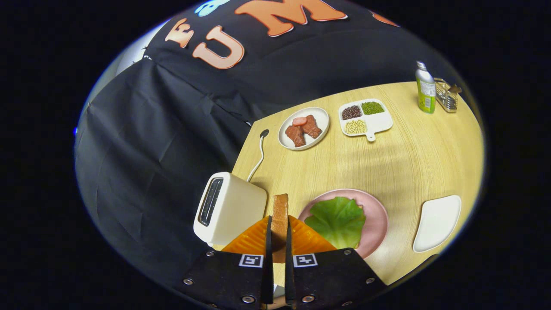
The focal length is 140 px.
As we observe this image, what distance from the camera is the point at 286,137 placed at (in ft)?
1.724

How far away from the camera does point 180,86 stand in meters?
0.690

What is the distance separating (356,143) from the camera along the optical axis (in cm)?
34.0

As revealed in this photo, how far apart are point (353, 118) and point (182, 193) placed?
0.982 meters

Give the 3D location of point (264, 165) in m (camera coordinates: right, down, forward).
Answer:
(-0.059, 0.023, 0.532)

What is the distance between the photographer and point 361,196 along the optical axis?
0.808 feet

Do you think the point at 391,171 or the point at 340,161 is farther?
the point at 340,161

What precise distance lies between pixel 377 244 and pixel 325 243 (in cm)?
20.3

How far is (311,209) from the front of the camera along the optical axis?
0.978ft

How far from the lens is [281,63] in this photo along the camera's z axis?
50.2 cm

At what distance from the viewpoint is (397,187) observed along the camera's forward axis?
21.9 centimetres

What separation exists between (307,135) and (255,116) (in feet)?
2.214

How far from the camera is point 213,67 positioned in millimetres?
598

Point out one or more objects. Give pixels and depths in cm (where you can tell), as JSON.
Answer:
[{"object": "small rack", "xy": [447, 96]}, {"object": "leafy greens", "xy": [338, 219], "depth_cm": 24.1}, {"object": "wooden table", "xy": [413, 159]}]

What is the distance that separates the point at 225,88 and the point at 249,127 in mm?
402

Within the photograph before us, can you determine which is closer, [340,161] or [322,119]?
[340,161]

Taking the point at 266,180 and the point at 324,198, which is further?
the point at 266,180

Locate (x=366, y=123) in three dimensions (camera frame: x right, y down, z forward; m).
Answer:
(0.243, -0.120, 0.329)
